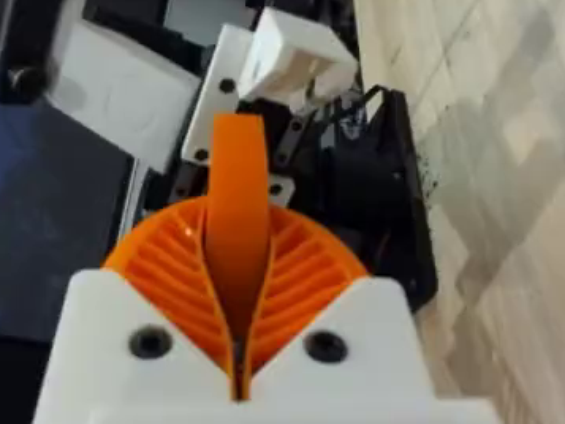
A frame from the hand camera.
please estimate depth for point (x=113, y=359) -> 13.3 centimetres
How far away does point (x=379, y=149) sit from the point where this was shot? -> 52.7 centimetres
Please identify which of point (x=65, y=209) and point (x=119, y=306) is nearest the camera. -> point (x=119, y=306)
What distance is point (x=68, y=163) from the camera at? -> 226.2 centimetres
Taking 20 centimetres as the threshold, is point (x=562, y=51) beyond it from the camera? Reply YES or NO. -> YES
